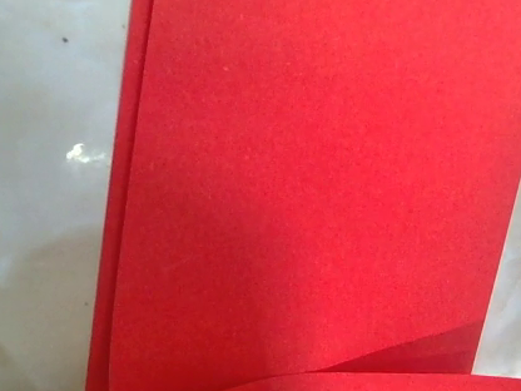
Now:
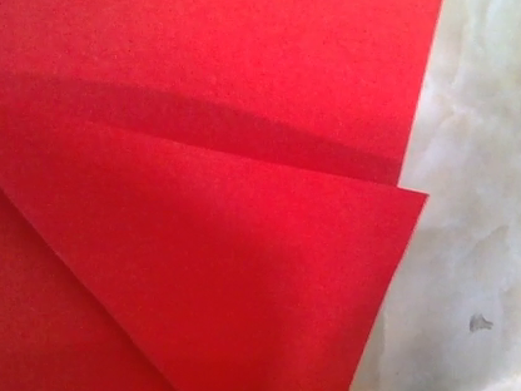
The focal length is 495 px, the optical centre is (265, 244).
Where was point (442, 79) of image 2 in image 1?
[519, 244]
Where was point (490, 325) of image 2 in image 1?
out of view
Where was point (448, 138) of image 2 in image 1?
out of view
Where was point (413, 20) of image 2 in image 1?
[492, 207]
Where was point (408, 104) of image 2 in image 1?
[489, 276]
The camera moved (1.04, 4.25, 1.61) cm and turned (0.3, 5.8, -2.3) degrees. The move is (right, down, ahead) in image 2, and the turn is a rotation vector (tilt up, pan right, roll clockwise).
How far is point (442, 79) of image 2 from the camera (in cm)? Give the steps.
In image 1: (519, 244)
Lens distortion: small
Without the rotation = (519, 244) rotated by (-0.3, -5.8, 2.3) degrees = (458, 255)
Disparity in y = 255 - 79 = 176 px
Pixels from centre = 255 - 244 = 11 px
Depth = (focal length · move down - pixels from centre · move ahead) / disparity = (495 · 4.25 - 11 · 1.61) / 176 = (2103.75 - 17.71) / 176 = 2086.04 / 176 = 11.9 cm
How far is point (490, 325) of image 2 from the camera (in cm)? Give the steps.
In image 1: out of view, so can't triangulate
Depth by eye ≈ 15.9 cm
